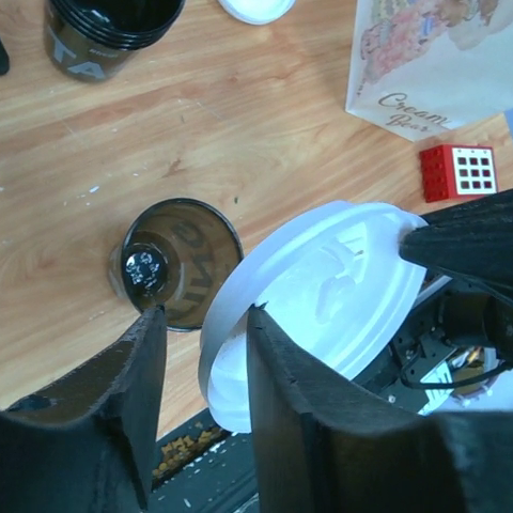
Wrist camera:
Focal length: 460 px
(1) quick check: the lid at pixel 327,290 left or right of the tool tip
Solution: right
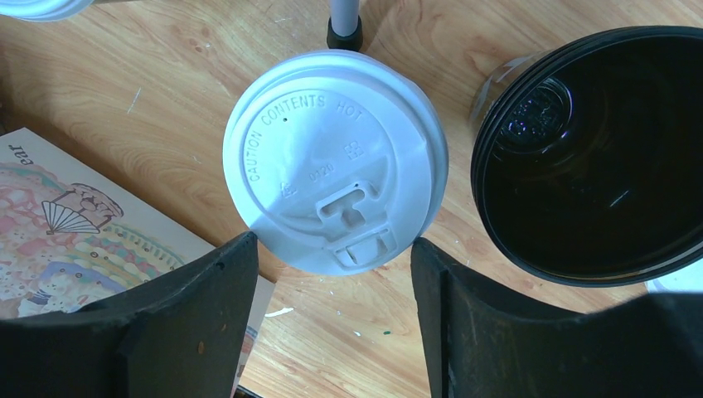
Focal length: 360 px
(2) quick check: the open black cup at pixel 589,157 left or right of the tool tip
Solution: right
